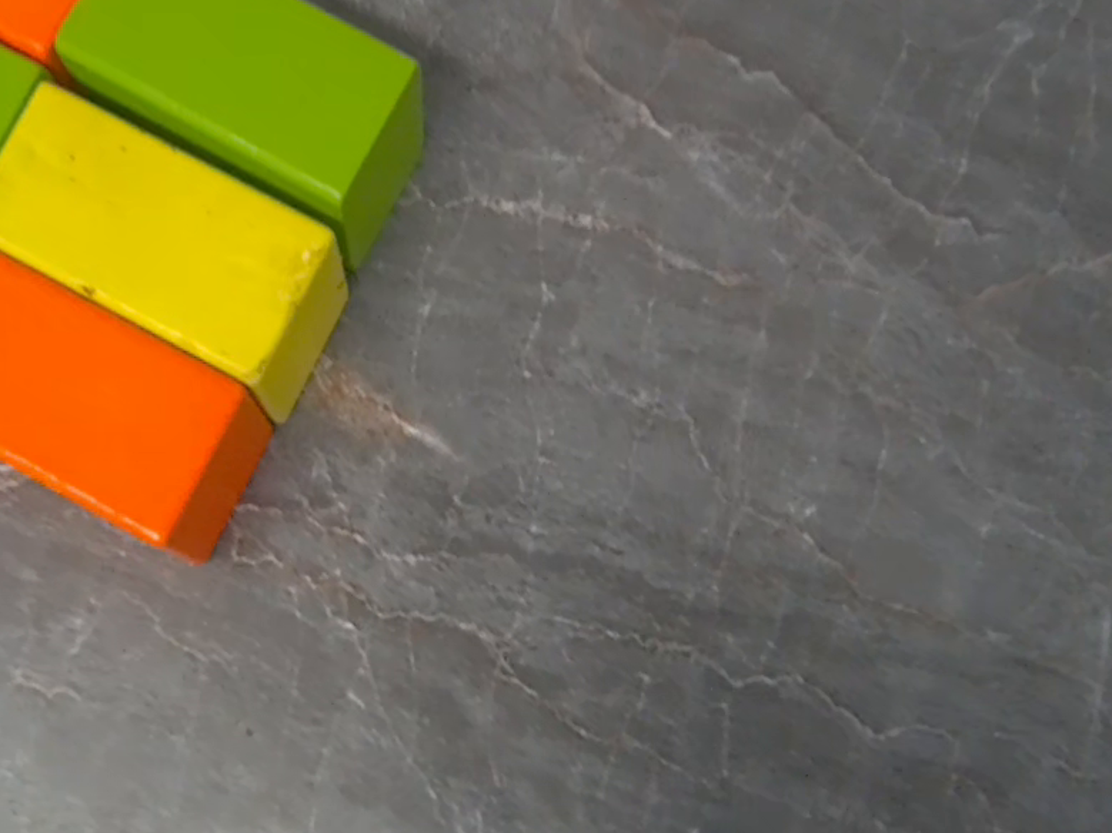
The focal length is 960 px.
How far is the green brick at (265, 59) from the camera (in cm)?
16.9
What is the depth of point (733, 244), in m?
0.20
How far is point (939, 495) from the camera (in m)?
0.19
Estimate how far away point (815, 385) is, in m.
0.20
